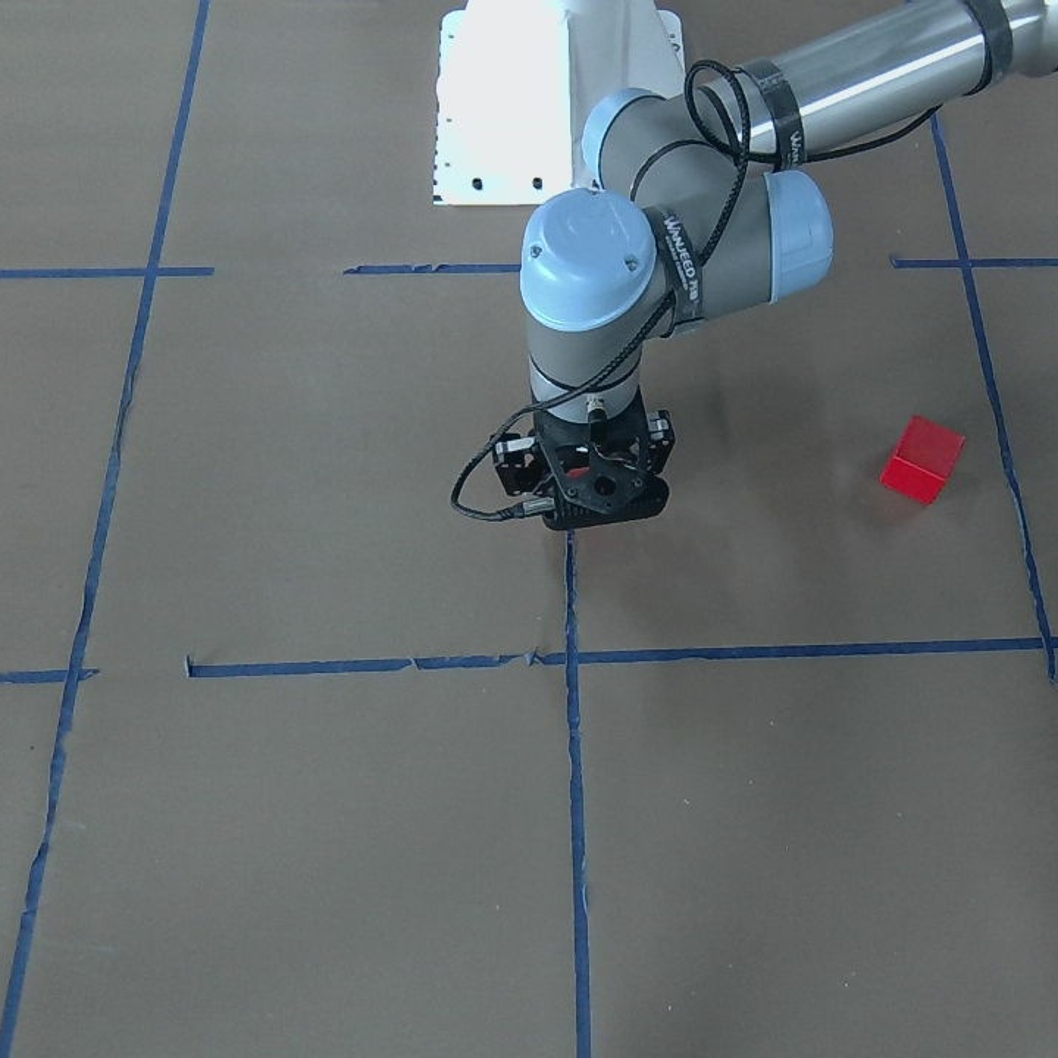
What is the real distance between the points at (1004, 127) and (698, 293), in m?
0.682
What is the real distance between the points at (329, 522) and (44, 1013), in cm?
41.4
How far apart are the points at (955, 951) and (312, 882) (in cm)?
48.2
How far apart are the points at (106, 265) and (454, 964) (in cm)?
72.3
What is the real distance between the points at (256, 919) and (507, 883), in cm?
18.5
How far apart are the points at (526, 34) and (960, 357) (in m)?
0.504
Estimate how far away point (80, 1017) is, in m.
0.714
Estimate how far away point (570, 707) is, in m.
0.816
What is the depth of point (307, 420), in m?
0.918
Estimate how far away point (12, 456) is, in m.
0.888
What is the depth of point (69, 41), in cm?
108.5
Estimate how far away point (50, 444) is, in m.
0.894
